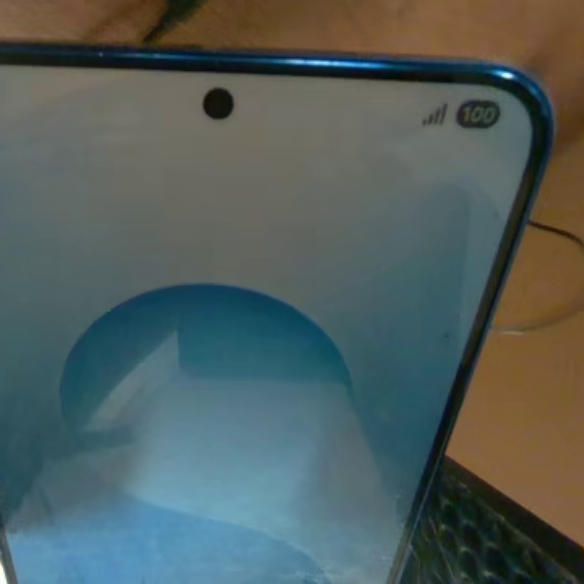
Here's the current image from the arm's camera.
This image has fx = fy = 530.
What is the current distance between the fingertips and the phone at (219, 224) in cm? Roughly is fine. Just the number.
5
